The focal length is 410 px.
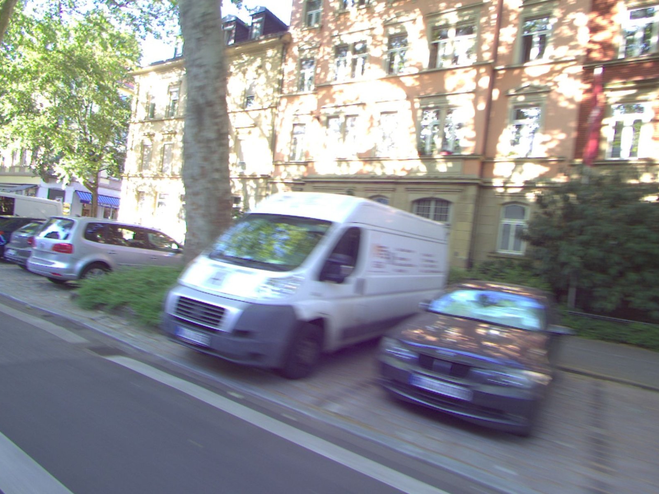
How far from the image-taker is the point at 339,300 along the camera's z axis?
541 centimetres

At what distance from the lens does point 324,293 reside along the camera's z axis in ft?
16.9

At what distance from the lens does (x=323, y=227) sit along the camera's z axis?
220 inches

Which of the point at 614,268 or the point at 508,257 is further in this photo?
the point at 508,257

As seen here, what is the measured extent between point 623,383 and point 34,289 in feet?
38.2

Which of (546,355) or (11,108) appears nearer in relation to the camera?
(546,355)

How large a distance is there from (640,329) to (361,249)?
8605 mm

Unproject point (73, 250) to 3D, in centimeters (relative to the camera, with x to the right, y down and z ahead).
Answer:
(-552, 7, 914)

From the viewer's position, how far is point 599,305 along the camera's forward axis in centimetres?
1081

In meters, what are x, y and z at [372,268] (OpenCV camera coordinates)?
(0.65, 0.32, 6.09)

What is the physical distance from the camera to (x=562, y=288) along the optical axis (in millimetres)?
13937

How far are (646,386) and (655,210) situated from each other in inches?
218

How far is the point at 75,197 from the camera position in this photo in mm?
39264

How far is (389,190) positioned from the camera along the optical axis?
17515mm

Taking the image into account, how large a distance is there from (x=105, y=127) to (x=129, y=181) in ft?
17.1

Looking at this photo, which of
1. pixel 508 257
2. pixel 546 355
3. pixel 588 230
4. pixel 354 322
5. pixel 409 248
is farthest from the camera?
pixel 508 257

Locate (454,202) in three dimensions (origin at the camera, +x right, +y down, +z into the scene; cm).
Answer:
(501, -171, 1596)

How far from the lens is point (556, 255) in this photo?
38.9 feet

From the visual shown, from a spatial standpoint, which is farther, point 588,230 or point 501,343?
point 588,230

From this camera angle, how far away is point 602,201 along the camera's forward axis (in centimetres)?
1097

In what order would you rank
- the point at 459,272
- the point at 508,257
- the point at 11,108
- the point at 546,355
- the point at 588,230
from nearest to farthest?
the point at 546,355
the point at 588,230
the point at 459,272
the point at 508,257
the point at 11,108

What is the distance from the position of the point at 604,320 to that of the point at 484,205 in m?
6.59

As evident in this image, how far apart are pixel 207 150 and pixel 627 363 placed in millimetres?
9355
